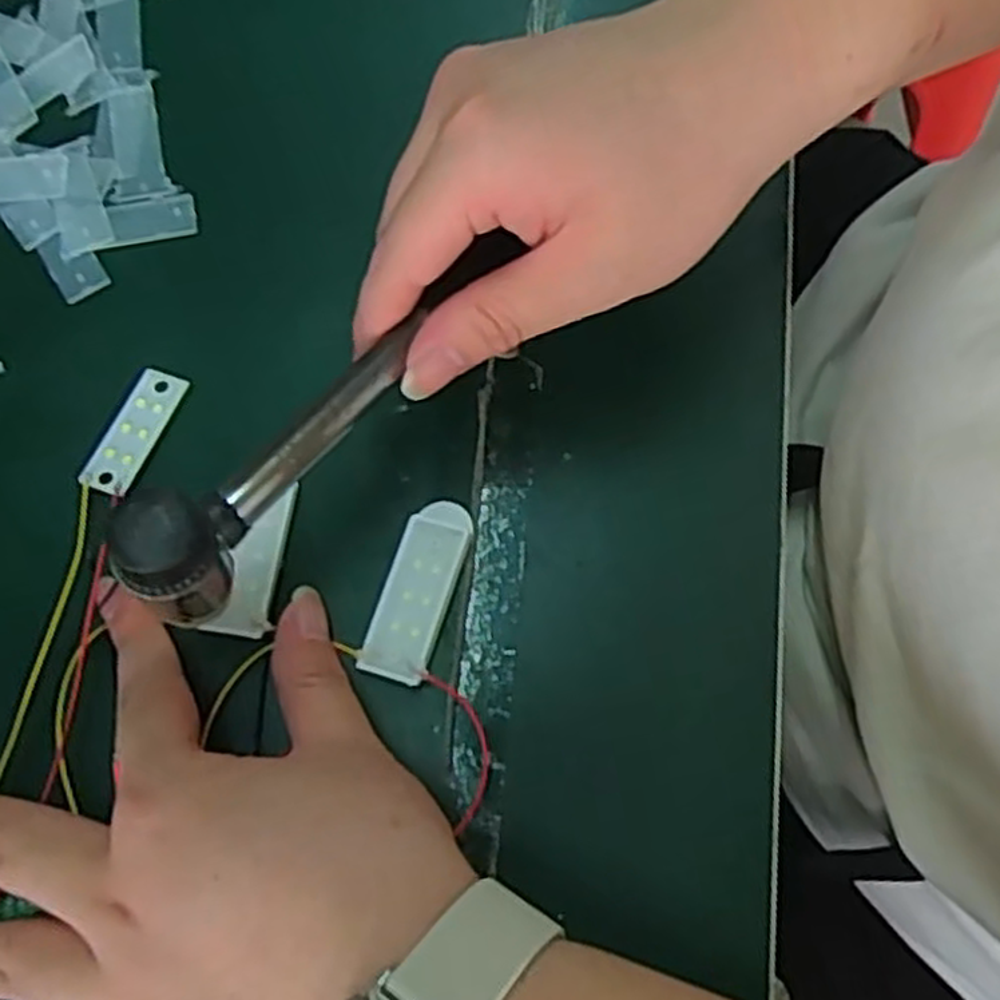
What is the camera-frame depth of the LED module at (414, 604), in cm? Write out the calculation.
Edges: (451, 501), (385, 678)
True size across the line of sight ~ 5.9 cm
Size in pixels = sqrt((451 - 385)**2 + (678 - 501)**2) = 189 px
Focal length ~ 930 px
Distance from the camera = focal length * true size / size in pixels = 930 * 5.9 / 189 = 29.0 cm
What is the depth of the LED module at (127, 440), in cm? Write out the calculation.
Edges: (169, 373), (98, 491)
True size across the line of sight ~ 4.6 cm
Size in pixels = sqrt((169 - 98)**2 + (491 - 373)**2) = 138 px
Distance from the camera = focal length * true size / size in pixels = 930 * 4.6 / 138 = 31.0 cm
